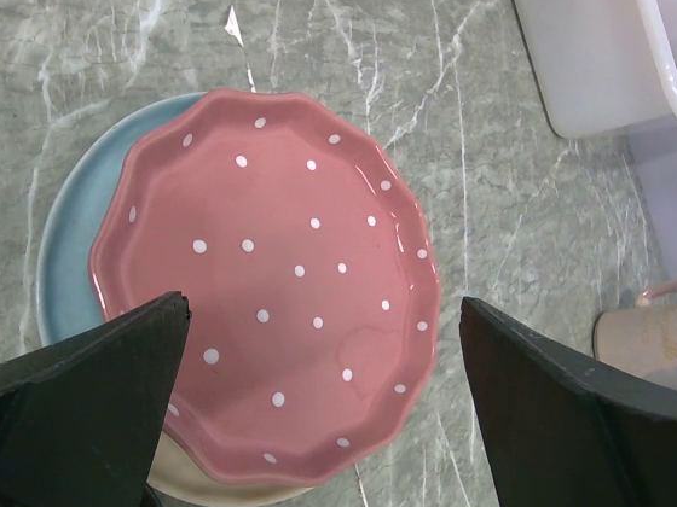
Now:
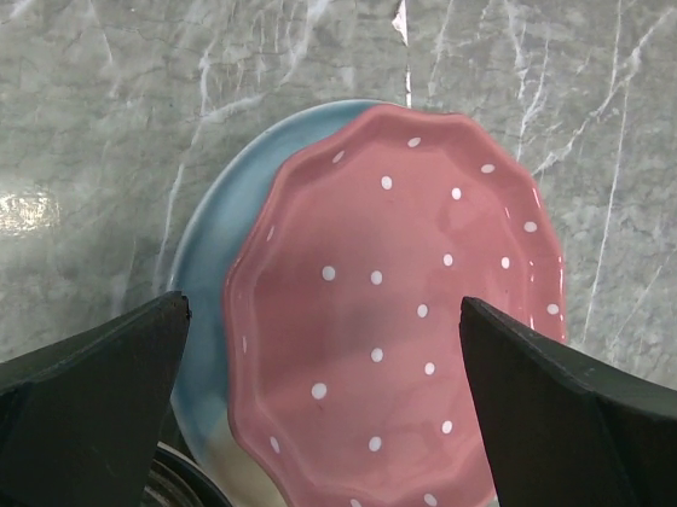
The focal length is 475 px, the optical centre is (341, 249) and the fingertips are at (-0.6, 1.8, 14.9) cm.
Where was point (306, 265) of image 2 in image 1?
[176, 242]
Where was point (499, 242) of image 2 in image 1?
[362, 203]
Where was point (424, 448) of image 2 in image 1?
[329, 397]
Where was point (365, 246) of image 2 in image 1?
[232, 219]
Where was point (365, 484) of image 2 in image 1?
[275, 437]
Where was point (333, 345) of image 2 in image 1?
[216, 312]
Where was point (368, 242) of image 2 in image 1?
[233, 215]
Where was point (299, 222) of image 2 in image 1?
[160, 204]
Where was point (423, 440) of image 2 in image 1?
[326, 389]
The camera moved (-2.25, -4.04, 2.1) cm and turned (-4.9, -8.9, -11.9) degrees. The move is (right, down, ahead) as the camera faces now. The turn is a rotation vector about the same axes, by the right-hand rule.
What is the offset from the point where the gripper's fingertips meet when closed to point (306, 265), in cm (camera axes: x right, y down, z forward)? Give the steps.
Match in image 1: (176, 242)
Lens distortion: small
Corrected for the turn = (176, 242) rotated by (4.9, 8.9, 11.9) degrees = (263, 177)
Disparity in y = 177 - 265 = -88 px
Pixels from centre = 177 - 249 = -72 px
Depth = (focal length * move down - pixels from centre * move ahead) / disparity = (475 * (-4.04) - (-72) * 2.1) / (-88) = (-1919 - (-151.2)) / (-88) = -1767.8 / (-88) = 20.1 cm
Right of the camera = (x - centre x) * depth / focal length = (306 - 341) * 20.1 / 475 = -1.5 cm
Down from the camera = (y - centre y) * depth / focal length = (265 - 249) * 20.1 / 475 = 0.7 cm
Offset = (right, down, depth) - fingertips = (-1.5, 0.7, 20.1) - (-0.6, 1.8, 14.9) = (-0.9, -1.1, 5.2) cm
If I closed now, would that point be between the fingertips? no
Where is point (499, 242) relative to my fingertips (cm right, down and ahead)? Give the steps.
Match in image 1: (362, 203)
Lens distortion: small
Corrected for the turn = (362, 203) rotated by (4.9, 8.9, 11.9) degrees = (451, 174)
Disparity in y = 174 - 242 = -68 px
Pixels from centre = 174 - 249 = -75 px
Depth = (focal length * move down - pixels from centre * move ahead) / disparity = (475 * (-4.04) - (-75) * 2.1) / (-68) = (-1919 - (-157.5)) / (-68) = -1761.5 / (-68) = 25.9 cm
Right of the camera = (x - centre x) * depth / focal length = (499 - 341) * 25.9 / 475 = 8.6 cm
Down from the camera = (y - centre y) * depth / focal length = (242 - 249) * 25.9 / 475 = -0.4 cm
Offset = (right, down, depth) - fingertips = (8.6, -0.4, 25.9) - (-0.6, 1.8, 14.9) = (9.2, -2.2, 11.0) cm
If I closed now, would that point be between the fingertips? no
